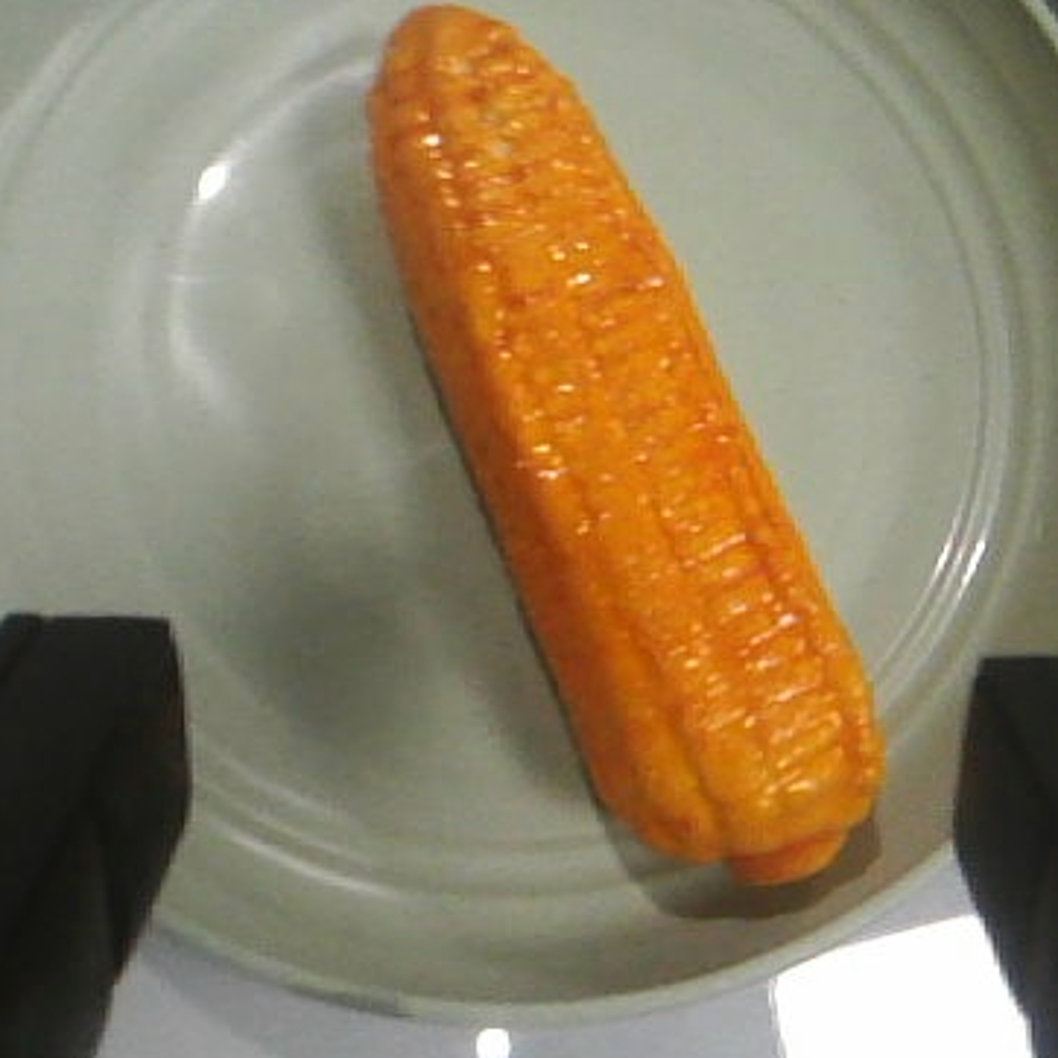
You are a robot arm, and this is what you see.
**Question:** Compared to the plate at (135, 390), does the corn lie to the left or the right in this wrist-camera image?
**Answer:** right

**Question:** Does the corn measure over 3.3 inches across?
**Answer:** no

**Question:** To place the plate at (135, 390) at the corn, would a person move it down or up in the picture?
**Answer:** down

